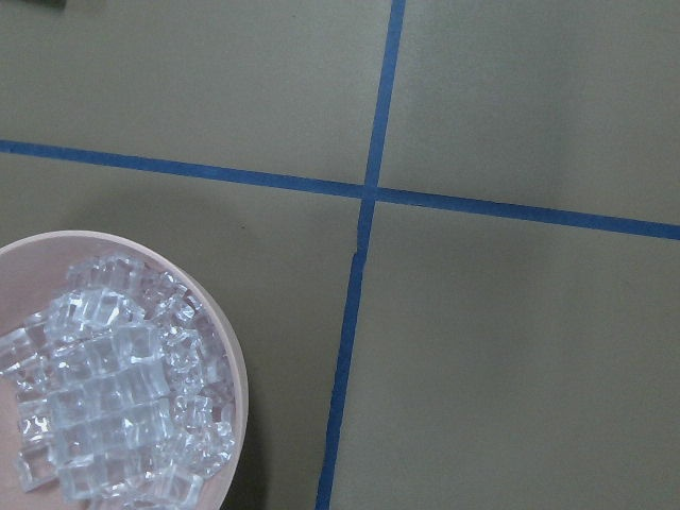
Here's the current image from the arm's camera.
(1) depth of point (119, 439)
Solution: 30.7 centimeters
(2) For the log: distance between point (383, 476) and point (136, 135)?
Solution: 31.3 centimeters
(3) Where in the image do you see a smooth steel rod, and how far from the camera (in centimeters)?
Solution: not in the image
